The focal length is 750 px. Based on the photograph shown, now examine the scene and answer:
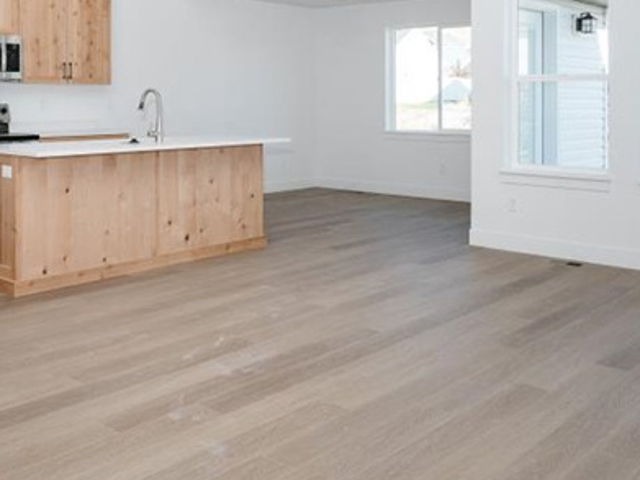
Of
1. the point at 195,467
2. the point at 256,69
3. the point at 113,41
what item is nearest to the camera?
the point at 195,467

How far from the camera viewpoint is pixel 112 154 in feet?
18.2

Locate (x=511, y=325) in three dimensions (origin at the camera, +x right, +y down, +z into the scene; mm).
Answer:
(1107, 467, 4272)

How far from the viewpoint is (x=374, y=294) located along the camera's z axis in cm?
498

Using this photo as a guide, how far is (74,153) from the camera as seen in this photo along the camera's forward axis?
204 inches

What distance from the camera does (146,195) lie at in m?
5.81

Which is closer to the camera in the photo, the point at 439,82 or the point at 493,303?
the point at 493,303

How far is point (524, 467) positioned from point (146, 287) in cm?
328

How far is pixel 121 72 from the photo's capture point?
848 centimetres

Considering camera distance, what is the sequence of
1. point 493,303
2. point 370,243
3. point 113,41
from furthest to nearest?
1. point 113,41
2. point 370,243
3. point 493,303

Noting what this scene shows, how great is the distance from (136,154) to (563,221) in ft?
11.1

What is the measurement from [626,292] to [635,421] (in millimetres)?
2070

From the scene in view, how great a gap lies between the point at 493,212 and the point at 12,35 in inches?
190

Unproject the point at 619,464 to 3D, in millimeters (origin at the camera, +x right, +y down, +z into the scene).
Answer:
(1073, 781, 2685)

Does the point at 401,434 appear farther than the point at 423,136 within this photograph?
No

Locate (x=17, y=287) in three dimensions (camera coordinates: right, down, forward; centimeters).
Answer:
(-191, 26, 516)

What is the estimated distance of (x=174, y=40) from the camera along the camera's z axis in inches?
350

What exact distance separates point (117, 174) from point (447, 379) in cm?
315

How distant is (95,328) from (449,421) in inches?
87.9

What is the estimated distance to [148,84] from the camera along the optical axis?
28.7 feet

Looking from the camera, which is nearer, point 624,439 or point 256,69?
point 624,439

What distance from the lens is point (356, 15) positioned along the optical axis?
989 centimetres

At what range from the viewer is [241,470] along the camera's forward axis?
276 cm
